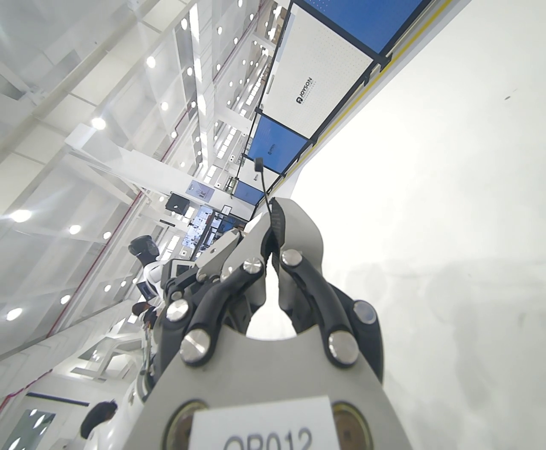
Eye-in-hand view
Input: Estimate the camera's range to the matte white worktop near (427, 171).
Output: Roughly 0.7 feet from the viewpoint.
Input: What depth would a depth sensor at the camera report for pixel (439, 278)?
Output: I'd say 0.5 feet.
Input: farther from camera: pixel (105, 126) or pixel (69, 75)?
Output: Pixel (105, 126) is the more distant one.
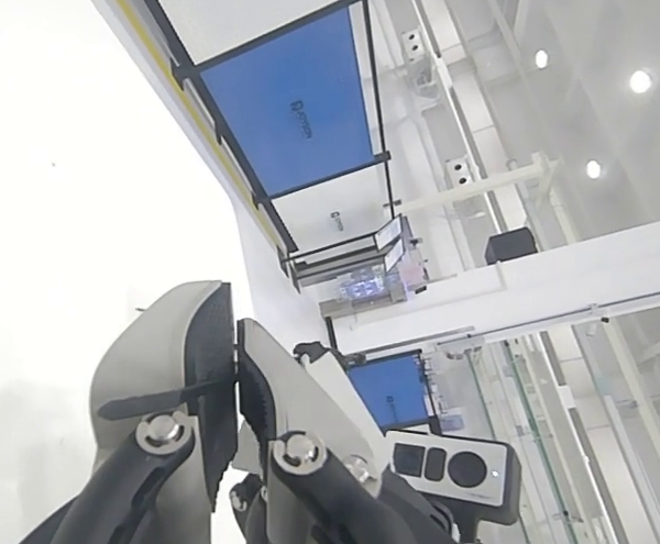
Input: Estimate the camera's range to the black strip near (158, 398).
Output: Roughly 0.3 feet from the viewpoint.
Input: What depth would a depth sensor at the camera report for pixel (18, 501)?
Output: I'd say 0.6 feet.
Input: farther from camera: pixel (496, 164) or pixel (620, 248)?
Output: Pixel (496, 164) is the more distant one.
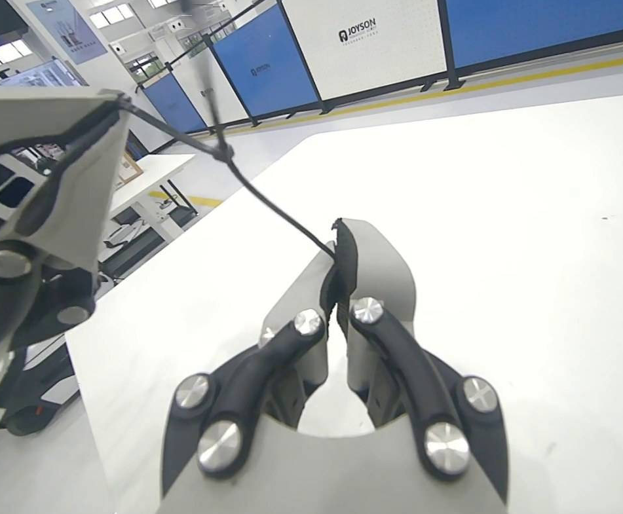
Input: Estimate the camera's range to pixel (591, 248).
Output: Roughly 0.6 feet from the viewpoint.
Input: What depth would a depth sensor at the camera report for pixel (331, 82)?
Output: I'd say 9.0 feet.
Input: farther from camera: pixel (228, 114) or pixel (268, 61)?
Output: Pixel (228, 114) is the more distant one.
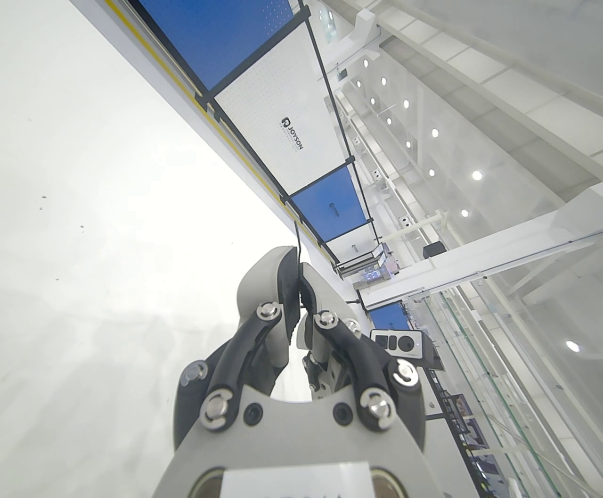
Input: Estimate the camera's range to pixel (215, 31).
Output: Roughly 5.1 feet from the viewpoint.
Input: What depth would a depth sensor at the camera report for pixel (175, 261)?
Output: I'd say 0.8 feet.
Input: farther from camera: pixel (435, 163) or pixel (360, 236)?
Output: Pixel (435, 163) is the more distant one.
